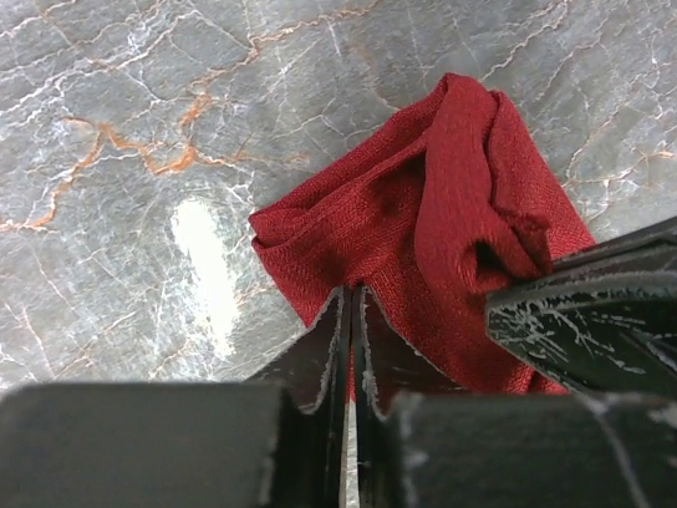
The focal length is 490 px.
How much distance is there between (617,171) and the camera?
16.6 centimetres

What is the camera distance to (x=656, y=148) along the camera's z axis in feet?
0.54

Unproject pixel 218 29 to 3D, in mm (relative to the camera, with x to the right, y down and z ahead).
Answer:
(-37, -69, 149)

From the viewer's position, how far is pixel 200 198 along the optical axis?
0.522 ft

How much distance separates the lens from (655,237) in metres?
0.08

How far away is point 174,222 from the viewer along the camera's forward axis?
16.0cm

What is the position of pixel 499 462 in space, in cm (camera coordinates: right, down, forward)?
(1.0, 1.3, 3.1)

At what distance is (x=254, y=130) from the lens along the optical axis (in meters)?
0.16

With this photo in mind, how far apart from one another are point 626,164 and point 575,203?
0.02 m

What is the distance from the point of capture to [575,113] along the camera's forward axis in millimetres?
161

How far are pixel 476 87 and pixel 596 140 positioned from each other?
0.189 feet

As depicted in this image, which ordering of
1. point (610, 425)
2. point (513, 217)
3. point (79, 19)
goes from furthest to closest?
point (79, 19)
point (513, 217)
point (610, 425)

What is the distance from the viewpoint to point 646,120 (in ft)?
0.54

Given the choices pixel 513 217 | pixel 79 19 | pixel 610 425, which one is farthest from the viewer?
pixel 79 19

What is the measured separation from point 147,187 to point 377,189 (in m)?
0.07

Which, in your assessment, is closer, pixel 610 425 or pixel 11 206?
pixel 610 425

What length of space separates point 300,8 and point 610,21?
103 millimetres

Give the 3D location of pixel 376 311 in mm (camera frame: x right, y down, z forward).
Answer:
(10, 15, 126)

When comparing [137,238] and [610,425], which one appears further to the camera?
[137,238]

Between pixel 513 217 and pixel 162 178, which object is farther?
pixel 162 178

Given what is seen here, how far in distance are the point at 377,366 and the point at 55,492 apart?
0.06 meters

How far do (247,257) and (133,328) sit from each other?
45mm

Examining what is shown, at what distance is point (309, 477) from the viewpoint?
5.6 cm
